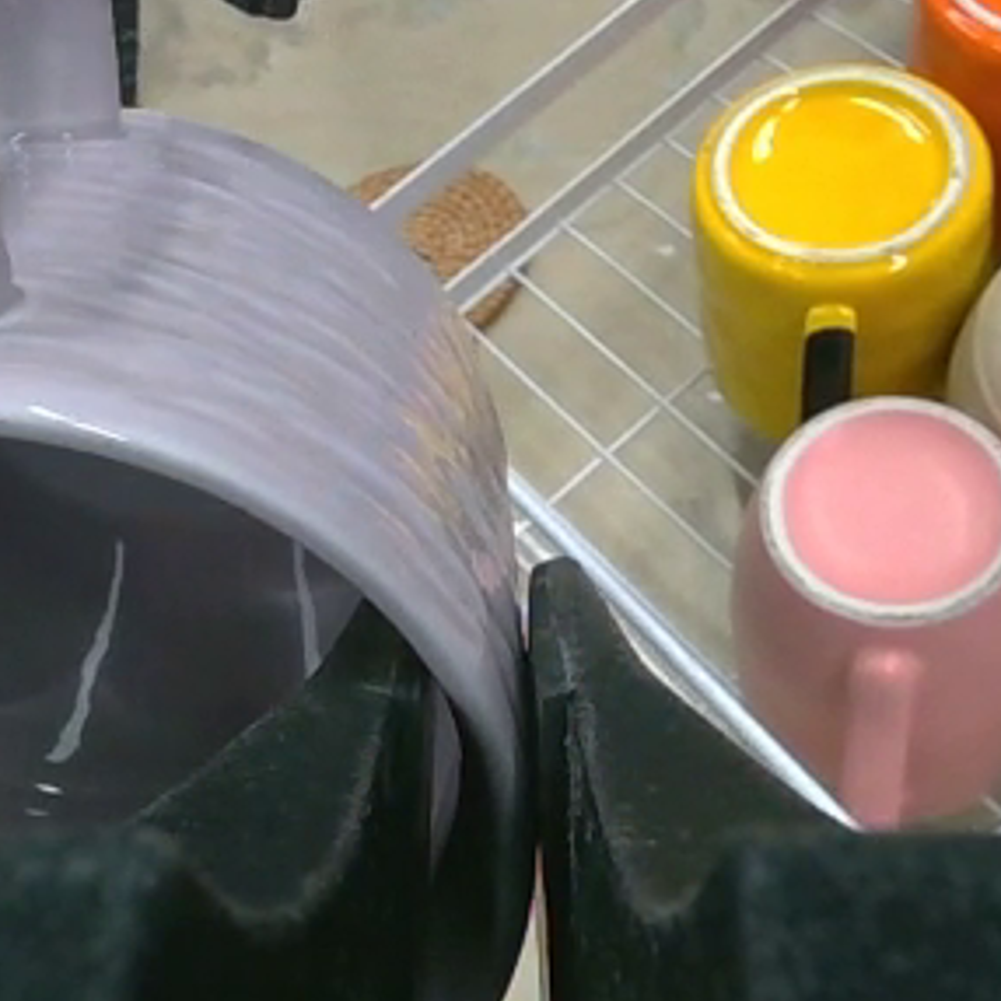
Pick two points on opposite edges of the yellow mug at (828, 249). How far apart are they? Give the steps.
Actual size ≈ 8.0 cm
Edge pixels: (697, 260), (993, 237)
Size in the image = √((993 − 697)² + (260 − 237)²) = 297 px
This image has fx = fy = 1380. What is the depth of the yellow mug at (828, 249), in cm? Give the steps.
Depth = focal length × actual size / size in the image = 1380 × 8.0 / 297 = 37.2 cm
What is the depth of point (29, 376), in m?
0.099
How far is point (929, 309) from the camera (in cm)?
37.2
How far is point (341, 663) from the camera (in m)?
0.112
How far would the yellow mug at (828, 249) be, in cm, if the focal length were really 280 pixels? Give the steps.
Depth = focal length × actual size / size in the image = 280 × 8.0 / 297 = 7.5 cm
